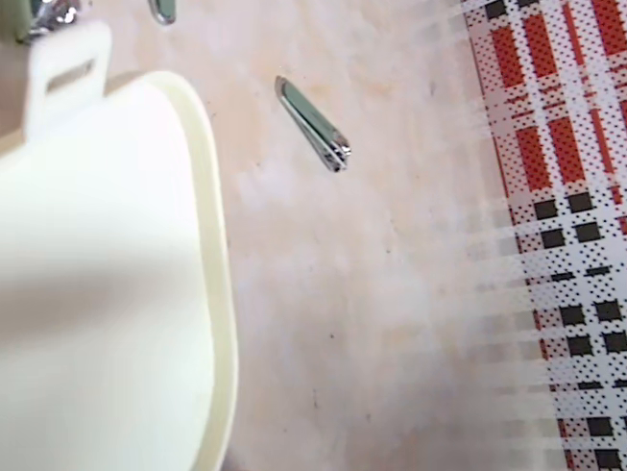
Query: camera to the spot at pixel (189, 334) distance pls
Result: 174 mm
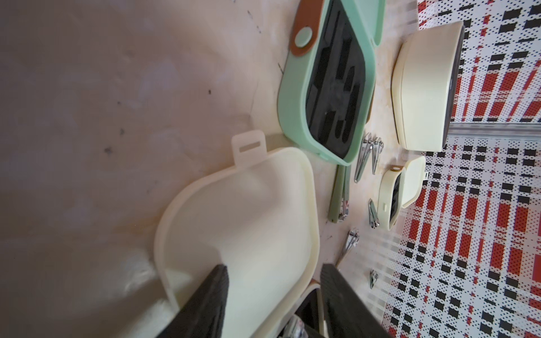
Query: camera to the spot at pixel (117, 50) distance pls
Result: 63 mm
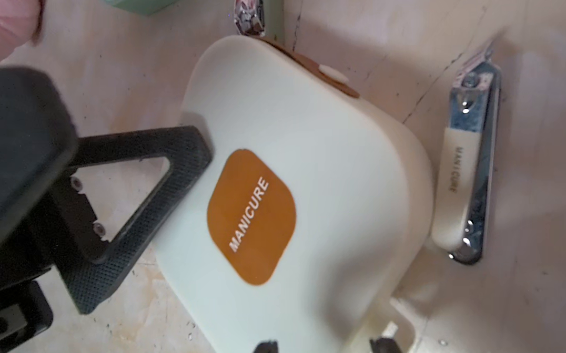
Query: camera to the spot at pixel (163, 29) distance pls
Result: 206 mm
